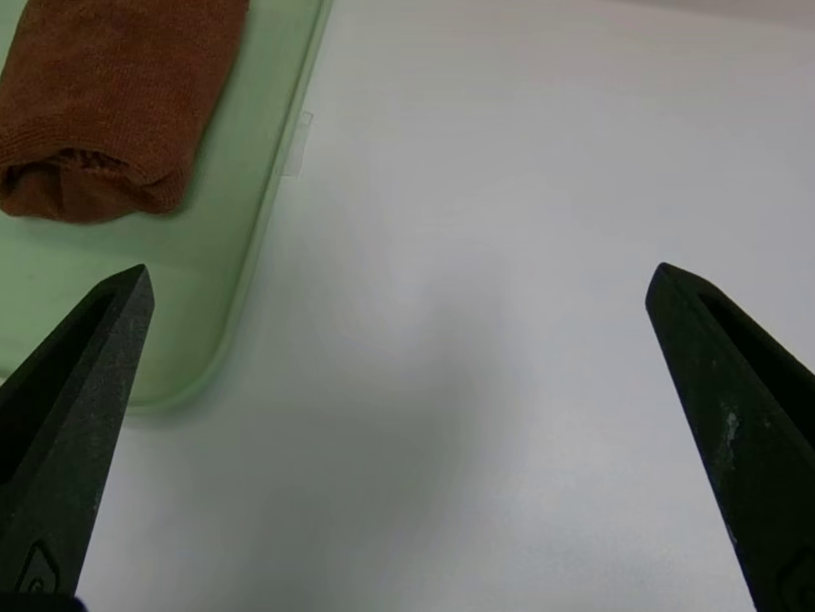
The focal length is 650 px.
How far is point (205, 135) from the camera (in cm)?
27.1
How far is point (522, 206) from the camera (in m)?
0.257
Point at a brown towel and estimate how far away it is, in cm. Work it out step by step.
Location: (123, 46)
Edges: (13, 41), (213, 108)
Span in the image = √((213 − 13)² + (108 − 41)²) = 211 px
Actual span ≈ 7.2 cm
Depth = focal length × actual span / span in the image = 650 × 7.2 / 211 = 22.2 cm
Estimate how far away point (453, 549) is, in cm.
21.8
